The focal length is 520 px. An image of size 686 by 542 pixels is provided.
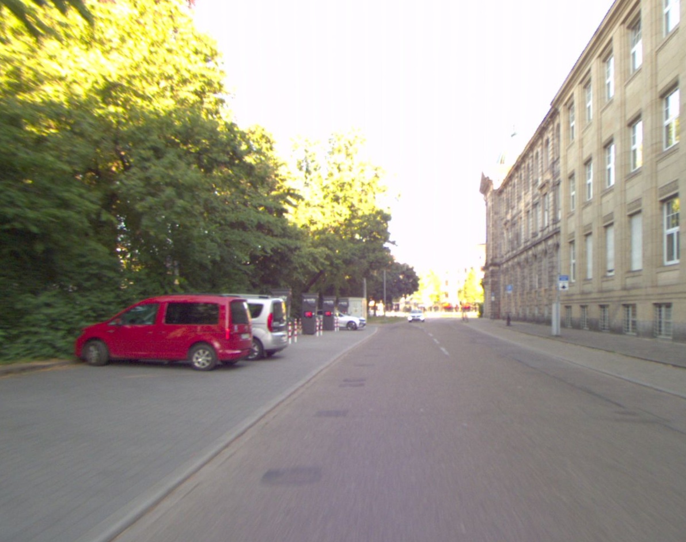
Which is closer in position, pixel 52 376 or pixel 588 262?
pixel 52 376

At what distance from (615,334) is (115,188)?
2211 centimetres

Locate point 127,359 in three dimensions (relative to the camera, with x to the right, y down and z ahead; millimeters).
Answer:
(-5055, 2159, 12902)

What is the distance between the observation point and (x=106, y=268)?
16131mm

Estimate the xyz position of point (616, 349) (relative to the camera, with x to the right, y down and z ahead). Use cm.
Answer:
(964, 278, 1736)

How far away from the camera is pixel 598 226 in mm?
27443

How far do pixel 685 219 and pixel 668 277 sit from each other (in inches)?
101

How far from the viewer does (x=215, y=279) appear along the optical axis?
78.9 ft

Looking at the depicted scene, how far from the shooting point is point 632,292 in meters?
22.7

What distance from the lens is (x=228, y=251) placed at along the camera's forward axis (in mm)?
26450

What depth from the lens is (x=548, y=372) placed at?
1270 centimetres

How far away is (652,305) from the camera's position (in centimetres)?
2030

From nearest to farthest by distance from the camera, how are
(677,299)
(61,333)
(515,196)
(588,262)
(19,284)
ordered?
1. (19,284)
2. (61,333)
3. (677,299)
4. (588,262)
5. (515,196)

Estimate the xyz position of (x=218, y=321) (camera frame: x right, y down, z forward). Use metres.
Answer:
(-2.84, 1.24, 12.55)

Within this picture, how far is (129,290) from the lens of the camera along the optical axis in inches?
691

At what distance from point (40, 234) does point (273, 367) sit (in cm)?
627

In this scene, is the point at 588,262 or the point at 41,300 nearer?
the point at 41,300

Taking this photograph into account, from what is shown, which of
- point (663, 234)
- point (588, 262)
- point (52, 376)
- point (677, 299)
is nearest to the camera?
point (52, 376)

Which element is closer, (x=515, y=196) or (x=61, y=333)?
(x=61, y=333)

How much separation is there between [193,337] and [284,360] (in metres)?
4.30

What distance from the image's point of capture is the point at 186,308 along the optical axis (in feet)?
42.2

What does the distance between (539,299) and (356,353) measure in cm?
2704

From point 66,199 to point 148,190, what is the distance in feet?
10.9
